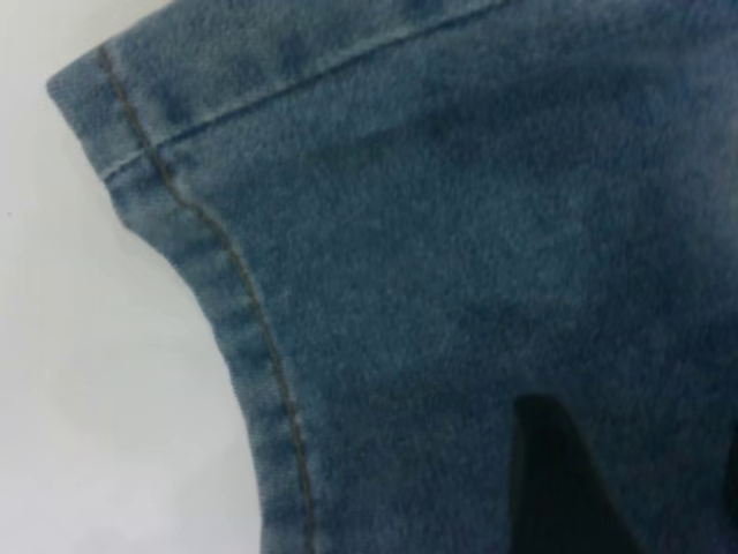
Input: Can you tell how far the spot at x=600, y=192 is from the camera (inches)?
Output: Approximately 6.0 inches
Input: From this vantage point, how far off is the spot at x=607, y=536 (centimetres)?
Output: Approximately 8.4 centimetres
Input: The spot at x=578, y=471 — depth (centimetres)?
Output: Approximately 10.0 centimetres
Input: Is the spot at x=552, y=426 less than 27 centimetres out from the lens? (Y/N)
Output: Y
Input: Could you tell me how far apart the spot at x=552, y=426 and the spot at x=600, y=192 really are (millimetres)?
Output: Approximately 61 millimetres
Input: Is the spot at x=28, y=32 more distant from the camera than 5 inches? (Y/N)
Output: Y
